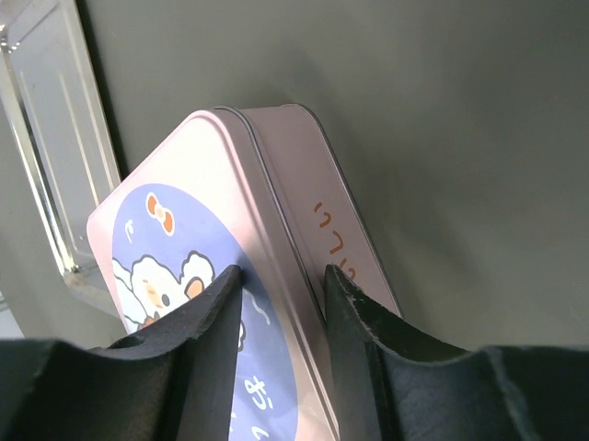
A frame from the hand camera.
camera range to the pink box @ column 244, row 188: 5.3 inches
the pink box left-right offset relative to the gripper: left 0.6 inches
